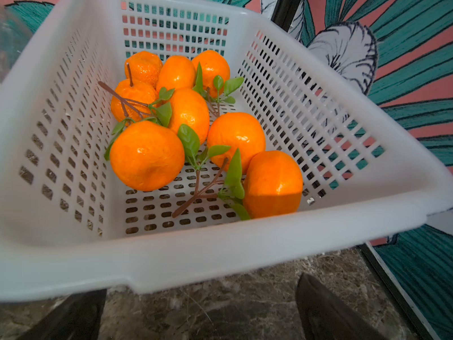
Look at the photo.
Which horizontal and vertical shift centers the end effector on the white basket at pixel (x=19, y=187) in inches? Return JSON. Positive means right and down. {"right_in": -3.1, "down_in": -1.8}
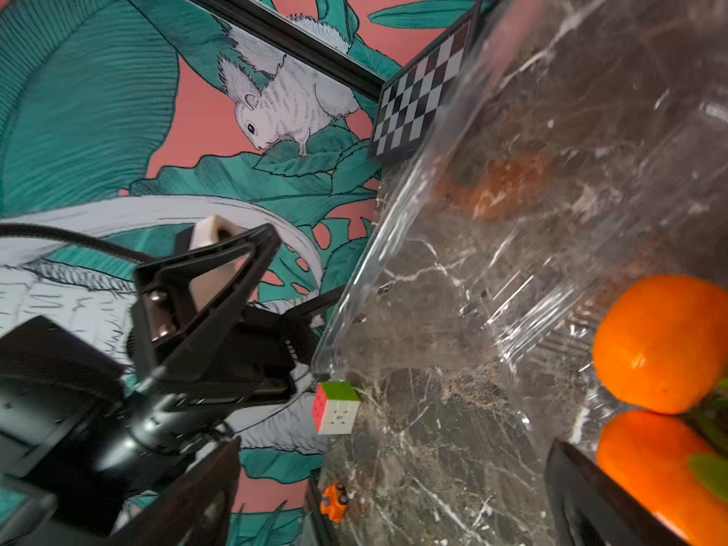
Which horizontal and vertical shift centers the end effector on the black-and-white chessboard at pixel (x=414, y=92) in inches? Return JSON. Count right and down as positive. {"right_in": 1.2, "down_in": -4.6}
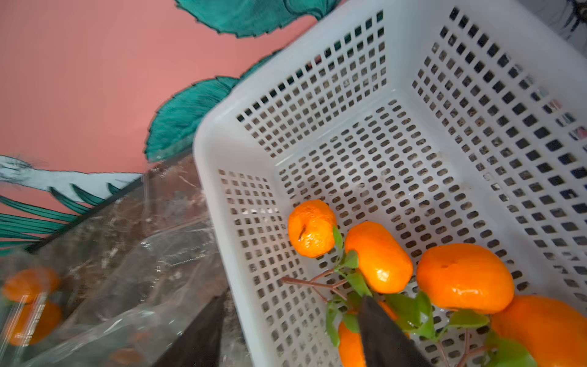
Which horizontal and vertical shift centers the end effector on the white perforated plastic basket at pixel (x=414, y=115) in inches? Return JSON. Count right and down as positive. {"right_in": 5.5, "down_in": -2.1}
